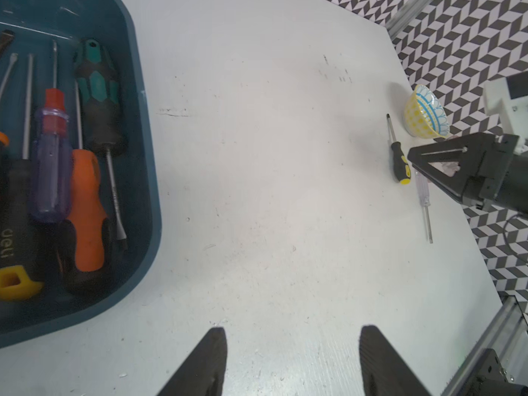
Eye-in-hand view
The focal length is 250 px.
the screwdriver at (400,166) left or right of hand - Right.
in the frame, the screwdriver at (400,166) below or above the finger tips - Above.
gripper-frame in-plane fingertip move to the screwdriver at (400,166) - Right 9.0 inches, then down 3.5 inches.
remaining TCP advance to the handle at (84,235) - 3.1 inches.
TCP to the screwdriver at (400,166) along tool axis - 14.6 inches.
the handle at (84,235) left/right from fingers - Left 5.3 inches.
